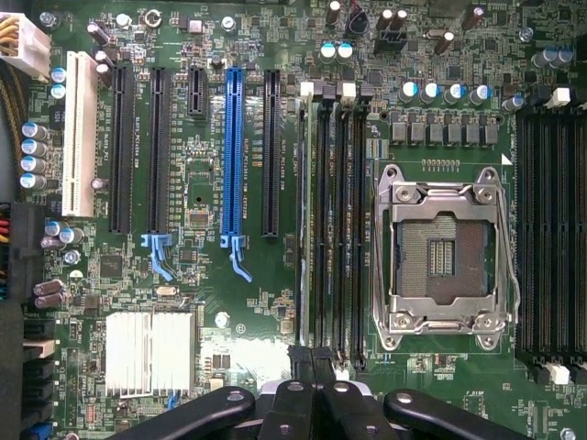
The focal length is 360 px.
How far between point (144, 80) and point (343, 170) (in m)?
0.123

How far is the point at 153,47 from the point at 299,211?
0.124 meters

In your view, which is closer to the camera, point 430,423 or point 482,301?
point 430,423

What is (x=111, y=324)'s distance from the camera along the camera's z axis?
189 mm

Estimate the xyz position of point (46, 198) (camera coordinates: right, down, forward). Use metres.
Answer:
(-0.135, -0.014, 0.196)

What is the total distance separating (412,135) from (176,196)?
13.6 centimetres

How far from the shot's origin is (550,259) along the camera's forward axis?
0.203 m

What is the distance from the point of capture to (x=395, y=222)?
0.651 ft

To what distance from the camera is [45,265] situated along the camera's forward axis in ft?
0.647

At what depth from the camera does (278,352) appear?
0.200 metres

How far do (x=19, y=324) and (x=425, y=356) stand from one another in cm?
20.9

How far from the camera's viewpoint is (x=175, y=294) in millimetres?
199

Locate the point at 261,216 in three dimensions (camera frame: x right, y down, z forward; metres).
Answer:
(-0.017, -0.004, 0.200)

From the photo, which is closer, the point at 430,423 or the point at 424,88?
the point at 430,423

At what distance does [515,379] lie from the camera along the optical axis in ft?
0.666

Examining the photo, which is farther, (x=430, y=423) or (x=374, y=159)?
(x=374, y=159)

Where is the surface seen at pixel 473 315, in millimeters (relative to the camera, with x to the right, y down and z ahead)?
(100, 51, 199)

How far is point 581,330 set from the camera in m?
0.202

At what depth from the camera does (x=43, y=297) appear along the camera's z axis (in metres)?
0.188

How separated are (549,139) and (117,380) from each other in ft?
0.896

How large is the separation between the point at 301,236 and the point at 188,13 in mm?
142
